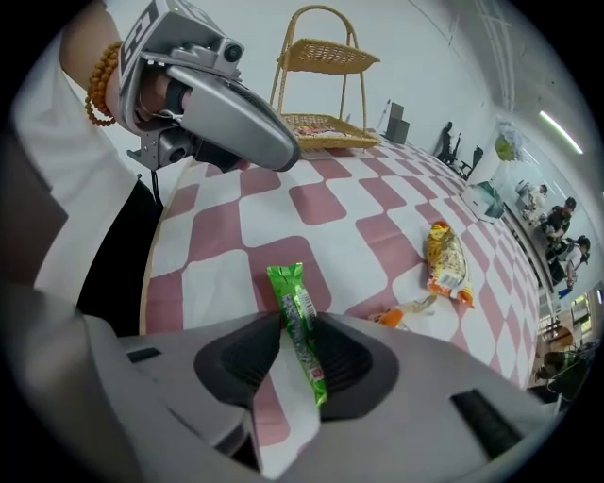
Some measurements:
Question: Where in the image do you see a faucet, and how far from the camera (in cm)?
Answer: No faucet in this image

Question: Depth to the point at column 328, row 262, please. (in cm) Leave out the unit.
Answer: 13.6

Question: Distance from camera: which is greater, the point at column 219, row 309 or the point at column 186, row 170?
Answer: point at column 186, row 170

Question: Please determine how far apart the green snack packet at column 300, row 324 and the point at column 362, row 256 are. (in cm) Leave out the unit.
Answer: 9.2

